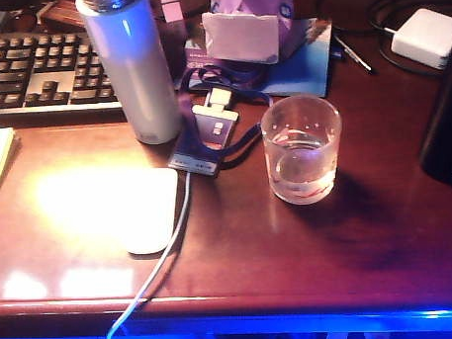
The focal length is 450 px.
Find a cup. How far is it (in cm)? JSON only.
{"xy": [300, 125], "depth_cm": 48.7}
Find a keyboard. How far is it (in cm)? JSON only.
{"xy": [8, 73], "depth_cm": 61.4}
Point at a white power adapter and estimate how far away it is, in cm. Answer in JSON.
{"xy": [423, 39], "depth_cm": 59.8}
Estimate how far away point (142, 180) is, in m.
0.519
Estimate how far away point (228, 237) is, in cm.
47.8
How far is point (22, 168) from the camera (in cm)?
55.5
